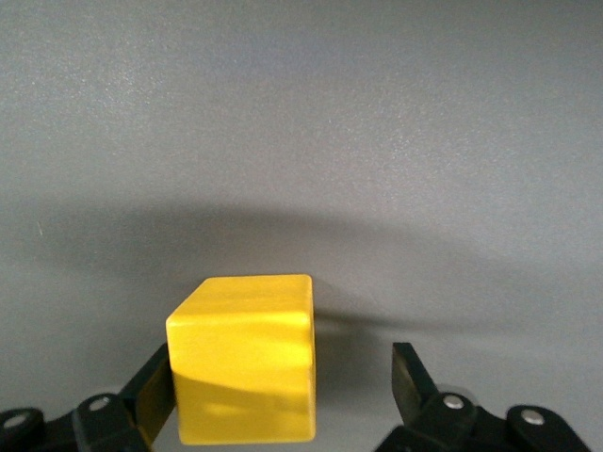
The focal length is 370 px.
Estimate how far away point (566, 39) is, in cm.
15.7
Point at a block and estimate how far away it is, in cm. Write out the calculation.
Pixel: (241, 333)
Endpoints: (170, 362), (314, 357)
Size in the image = sqrt((314 - 170)^2 + (362 - 357)^2) = 144 px
Physical size: about 4.9 cm
Depth = focal length * physical size / size in the image = 370 * 4.9 / 144 = 12.6 cm
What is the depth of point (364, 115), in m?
0.162
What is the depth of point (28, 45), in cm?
15.8
